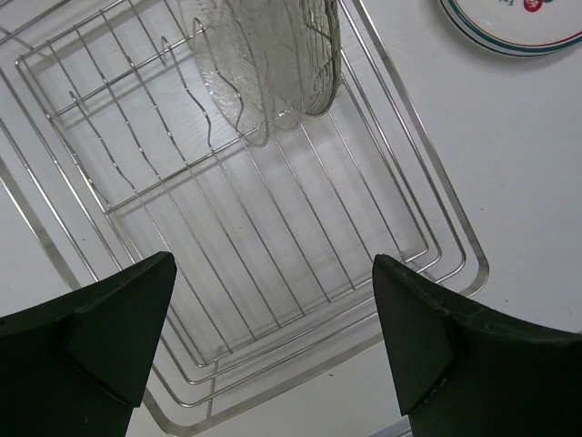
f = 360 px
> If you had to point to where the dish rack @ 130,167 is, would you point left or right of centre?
left
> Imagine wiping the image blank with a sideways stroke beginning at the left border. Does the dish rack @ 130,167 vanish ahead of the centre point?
yes
